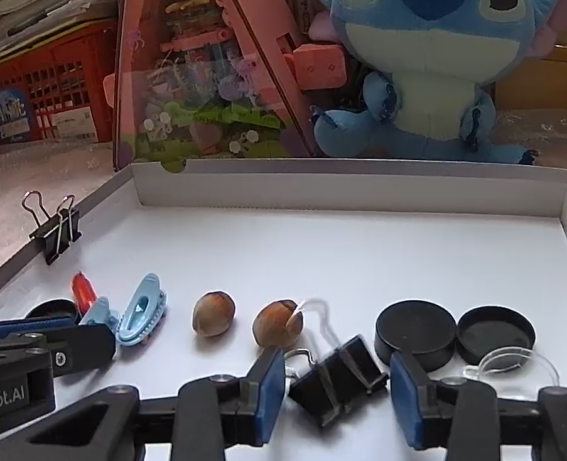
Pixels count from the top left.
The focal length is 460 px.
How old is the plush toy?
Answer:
Can't tell from the photo.
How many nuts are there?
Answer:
There are two nuts on the tray.
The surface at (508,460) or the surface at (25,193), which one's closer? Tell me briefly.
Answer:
The surface at (508,460).
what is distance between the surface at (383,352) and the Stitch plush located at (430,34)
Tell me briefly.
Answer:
About 0.207 m apart.
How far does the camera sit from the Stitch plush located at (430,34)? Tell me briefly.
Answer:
About 0.273 m from the camera.
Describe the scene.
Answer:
A black gripper with blue finger pads is at a black binder clip over a white tray holding nuts, round black caps and a light blue clip. Another binder clip is attached to the tray's left edge. Behind the tray are a blue plush toy, a box with colorful toy pieces and a red basket.
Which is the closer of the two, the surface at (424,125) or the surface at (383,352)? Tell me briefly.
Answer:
The surface at (383,352), it seems.
